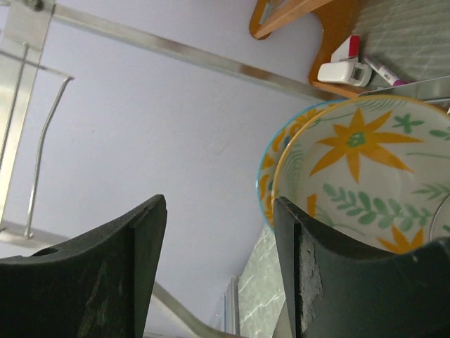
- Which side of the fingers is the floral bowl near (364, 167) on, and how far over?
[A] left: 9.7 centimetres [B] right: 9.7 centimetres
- [B]
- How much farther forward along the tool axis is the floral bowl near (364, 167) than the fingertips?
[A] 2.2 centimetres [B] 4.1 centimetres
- [B]
